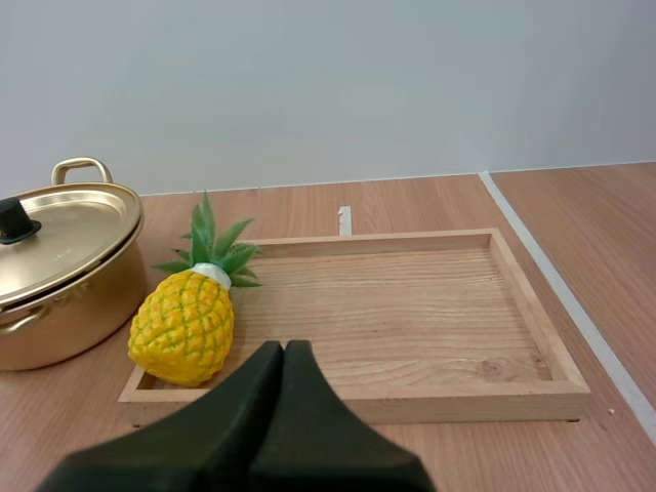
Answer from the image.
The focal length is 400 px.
How far from the camera would you say pixel (615, 453) is? (in centimetres) 20.2cm.
Does pixel (108, 189) lie farther from the camera than pixel (603, 312)? Yep.
Which of pixel (387, 60) or pixel (159, 340) is the shorter distance from the camera? It looks like pixel (159, 340) is nearer.
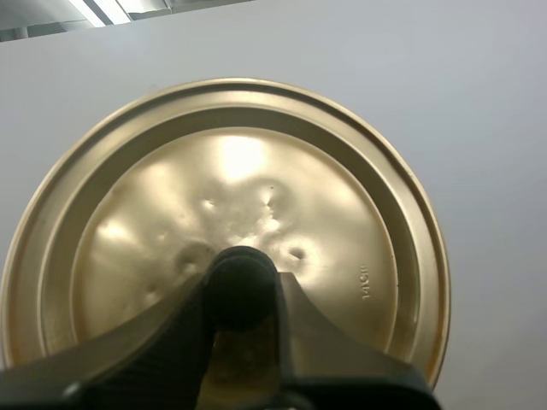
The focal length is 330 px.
How far from the camera would you say pixel (207, 41) is? (in centimetres) 42.4cm.
